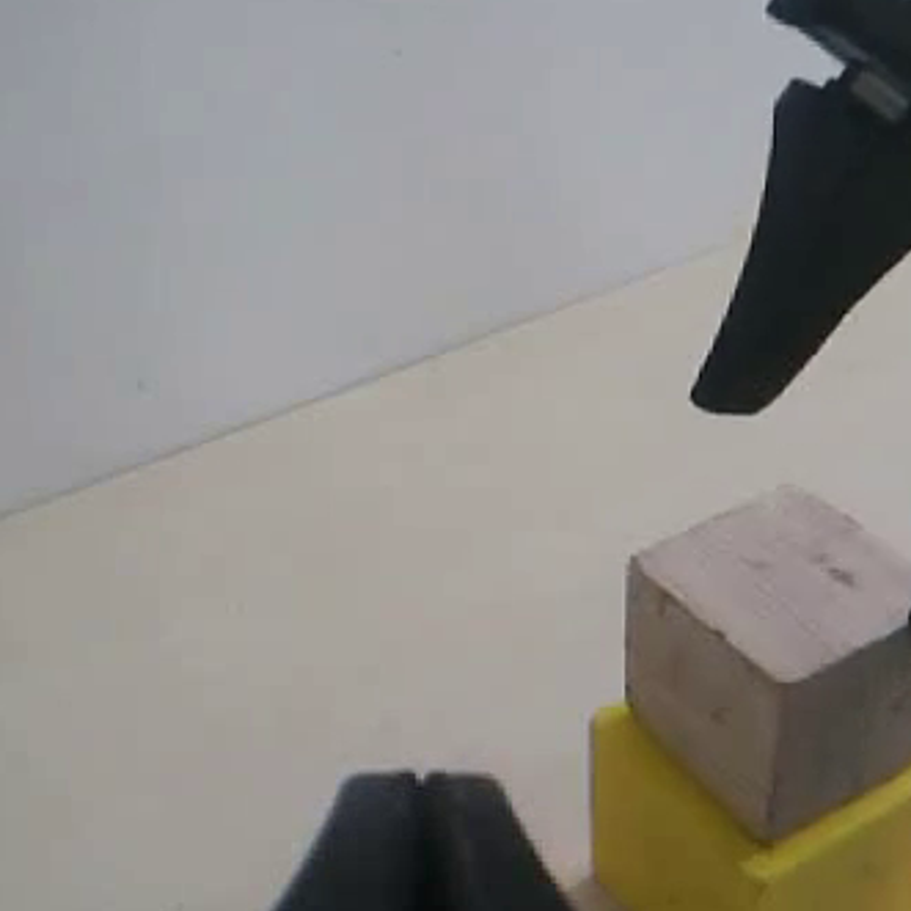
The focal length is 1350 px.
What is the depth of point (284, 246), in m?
0.672
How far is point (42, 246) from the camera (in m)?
0.609
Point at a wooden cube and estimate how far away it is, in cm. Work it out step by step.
Position in the image: (783, 678)
Endpoints: (711, 522), (862, 788)
Apparent span = √((862 − 711)² + (788 − 522)²) = 306 px
Physical span ≈ 6.7 cm
Depth = focal length × physical span / apparent span = 1350 × 6.7 / 306 = 29.6 cm
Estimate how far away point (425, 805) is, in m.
0.108
